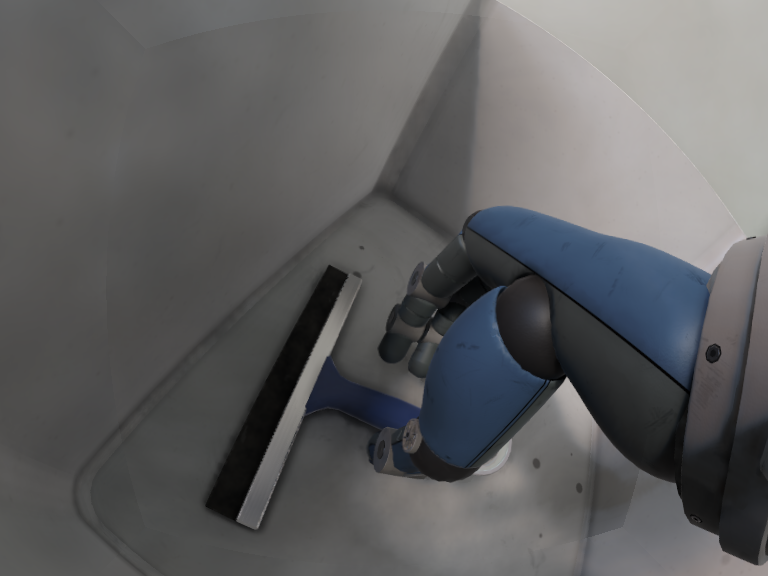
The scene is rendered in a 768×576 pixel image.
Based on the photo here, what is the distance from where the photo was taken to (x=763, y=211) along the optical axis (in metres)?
0.34

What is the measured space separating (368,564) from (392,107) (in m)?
0.41

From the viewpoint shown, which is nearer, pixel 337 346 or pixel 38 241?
pixel 38 241

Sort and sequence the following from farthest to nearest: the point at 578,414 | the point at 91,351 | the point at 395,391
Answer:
the point at 578,414, the point at 395,391, the point at 91,351

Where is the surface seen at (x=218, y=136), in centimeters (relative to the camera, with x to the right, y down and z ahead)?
(-7.6, -7.0, 14.0)

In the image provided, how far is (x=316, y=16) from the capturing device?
5.42 inches

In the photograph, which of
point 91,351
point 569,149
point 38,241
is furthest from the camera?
point 569,149

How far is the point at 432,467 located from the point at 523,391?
58 millimetres

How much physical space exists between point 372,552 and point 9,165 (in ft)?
0.96

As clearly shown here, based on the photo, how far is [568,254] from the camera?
0.333ft

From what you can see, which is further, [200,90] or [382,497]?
[382,497]

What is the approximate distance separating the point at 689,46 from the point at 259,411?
2.242ft

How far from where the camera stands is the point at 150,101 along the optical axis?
0.09 m

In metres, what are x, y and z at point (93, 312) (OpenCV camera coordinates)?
(-0.130, 0.011, 0.121)

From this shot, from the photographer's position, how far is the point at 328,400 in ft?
0.85

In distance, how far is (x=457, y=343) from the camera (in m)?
0.12

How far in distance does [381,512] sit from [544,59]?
0.49m

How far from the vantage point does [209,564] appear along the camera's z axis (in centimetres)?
15.9

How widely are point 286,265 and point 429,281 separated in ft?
0.53

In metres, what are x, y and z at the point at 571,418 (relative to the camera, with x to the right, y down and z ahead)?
(0.239, 0.167, 0.387)

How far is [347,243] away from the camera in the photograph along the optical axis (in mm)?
400

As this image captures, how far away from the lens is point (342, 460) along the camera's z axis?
24.9 centimetres

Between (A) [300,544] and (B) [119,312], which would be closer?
(B) [119,312]
